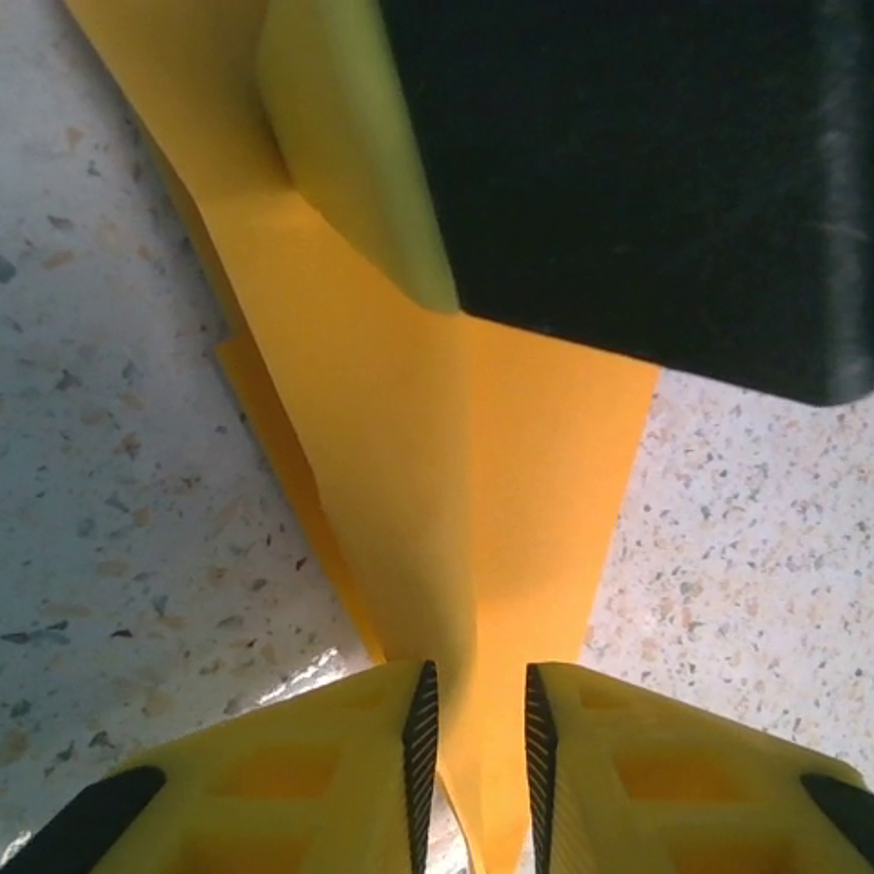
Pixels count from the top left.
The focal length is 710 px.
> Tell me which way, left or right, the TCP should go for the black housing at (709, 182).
Right
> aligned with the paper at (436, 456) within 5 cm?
Yes
